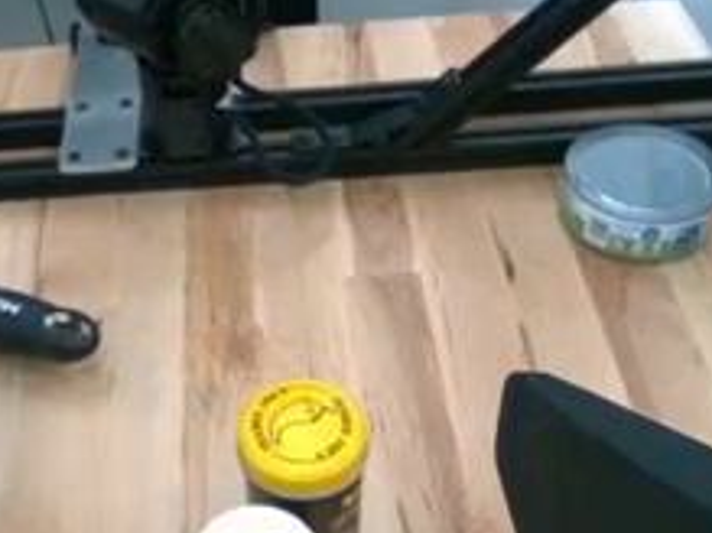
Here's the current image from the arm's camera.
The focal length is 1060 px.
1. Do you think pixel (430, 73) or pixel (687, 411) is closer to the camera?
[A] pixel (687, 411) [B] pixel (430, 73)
A
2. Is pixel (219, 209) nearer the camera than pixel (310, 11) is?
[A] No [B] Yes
B
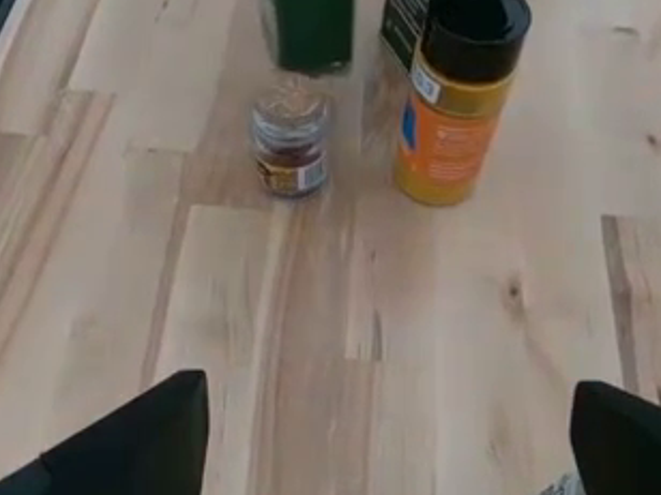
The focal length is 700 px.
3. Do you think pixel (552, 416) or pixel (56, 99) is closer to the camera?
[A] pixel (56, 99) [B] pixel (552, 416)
B
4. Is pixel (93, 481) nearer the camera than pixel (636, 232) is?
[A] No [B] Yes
B
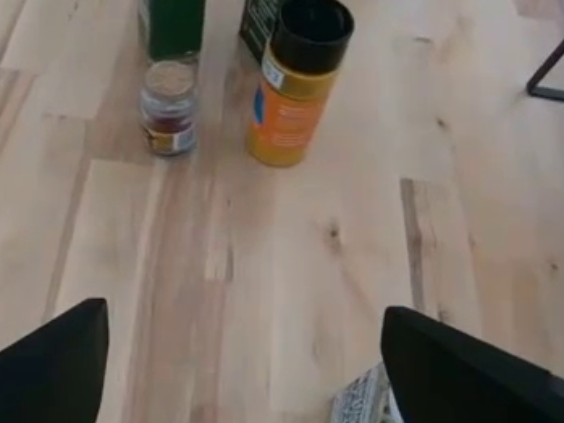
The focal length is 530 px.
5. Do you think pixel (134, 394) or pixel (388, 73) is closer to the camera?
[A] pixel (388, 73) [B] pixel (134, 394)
B
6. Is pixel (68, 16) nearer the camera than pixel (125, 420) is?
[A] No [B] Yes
A
